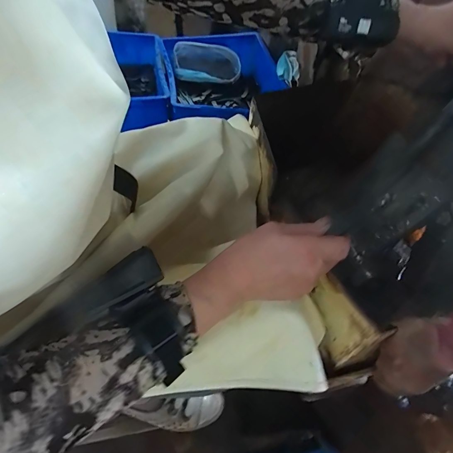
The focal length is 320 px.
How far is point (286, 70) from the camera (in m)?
0.756
